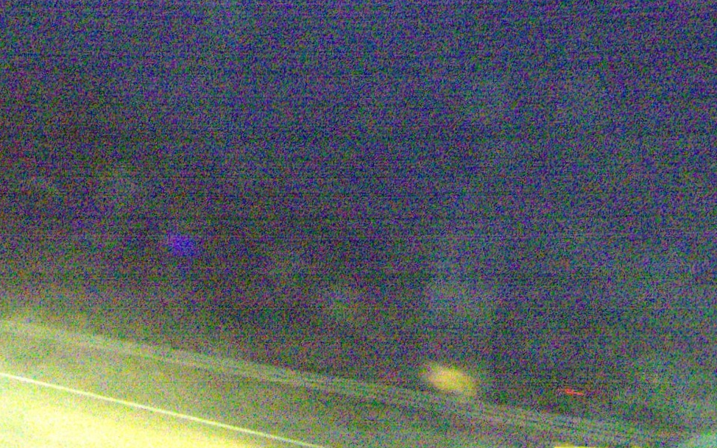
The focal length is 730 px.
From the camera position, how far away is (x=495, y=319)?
14.7 metres

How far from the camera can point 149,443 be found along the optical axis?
8325 millimetres

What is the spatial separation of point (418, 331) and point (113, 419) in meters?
6.95

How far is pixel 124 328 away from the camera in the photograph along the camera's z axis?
74.8 ft

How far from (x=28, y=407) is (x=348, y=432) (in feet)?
19.1

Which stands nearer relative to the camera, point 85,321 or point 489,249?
point 489,249

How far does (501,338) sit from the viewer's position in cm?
1465

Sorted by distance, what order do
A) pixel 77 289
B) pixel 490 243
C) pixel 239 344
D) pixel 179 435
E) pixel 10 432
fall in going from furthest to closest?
pixel 77 289 > pixel 239 344 > pixel 490 243 > pixel 179 435 > pixel 10 432

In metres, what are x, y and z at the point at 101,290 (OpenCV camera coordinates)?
(-10.36, 2.51, 28.39)

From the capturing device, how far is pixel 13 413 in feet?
29.0

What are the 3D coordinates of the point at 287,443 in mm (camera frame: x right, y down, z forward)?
(-998, 2977, 9983)

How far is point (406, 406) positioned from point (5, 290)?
23393 mm

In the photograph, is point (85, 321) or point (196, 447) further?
point (85, 321)

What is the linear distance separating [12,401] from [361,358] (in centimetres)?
1127

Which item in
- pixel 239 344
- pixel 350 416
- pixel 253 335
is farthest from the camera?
pixel 253 335

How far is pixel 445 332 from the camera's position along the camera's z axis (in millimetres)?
14716

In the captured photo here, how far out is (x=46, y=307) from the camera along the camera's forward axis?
1002 inches

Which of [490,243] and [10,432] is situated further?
[490,243]

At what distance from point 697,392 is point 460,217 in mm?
6868

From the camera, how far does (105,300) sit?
28034 mm

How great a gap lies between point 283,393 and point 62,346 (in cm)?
646

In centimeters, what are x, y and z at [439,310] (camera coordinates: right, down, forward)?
(159, 167, 1472)

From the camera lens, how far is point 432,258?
14884 mm
